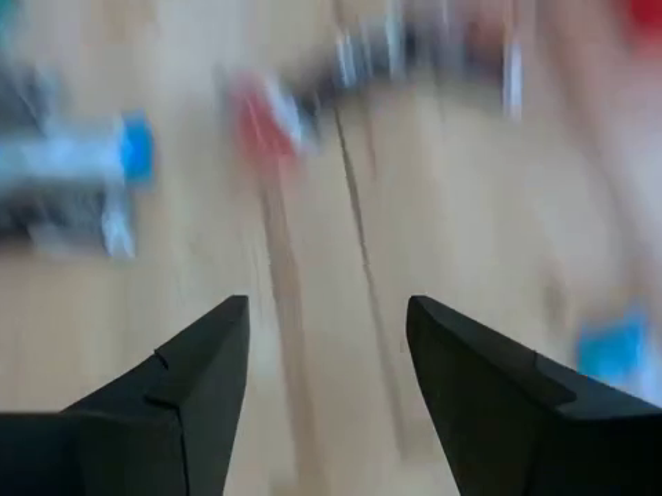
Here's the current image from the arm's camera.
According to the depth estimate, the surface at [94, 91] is 22.6cm from the camera.
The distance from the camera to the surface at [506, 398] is 7.0cm.
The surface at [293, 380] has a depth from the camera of 19.5cm.
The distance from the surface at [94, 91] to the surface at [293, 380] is 18.0cm.
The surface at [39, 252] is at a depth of 20.2cm.
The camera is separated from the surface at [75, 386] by 18.8cm.
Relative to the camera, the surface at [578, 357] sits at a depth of 20.4cm.
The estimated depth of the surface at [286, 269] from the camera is 20.8cm.
